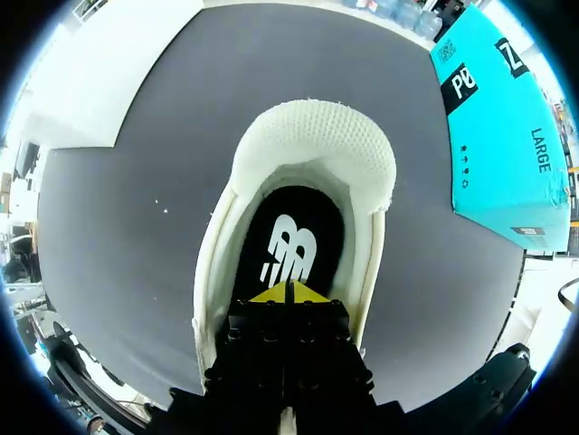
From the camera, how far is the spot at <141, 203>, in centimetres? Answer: 14.9cm.
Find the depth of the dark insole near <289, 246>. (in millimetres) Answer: 117mm.
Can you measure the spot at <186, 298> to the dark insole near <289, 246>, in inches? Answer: 4.6in.
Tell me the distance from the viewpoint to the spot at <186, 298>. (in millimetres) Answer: 147mm.
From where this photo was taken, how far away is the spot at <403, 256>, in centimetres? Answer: 15.7cm.
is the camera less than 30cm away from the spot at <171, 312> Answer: Yes.
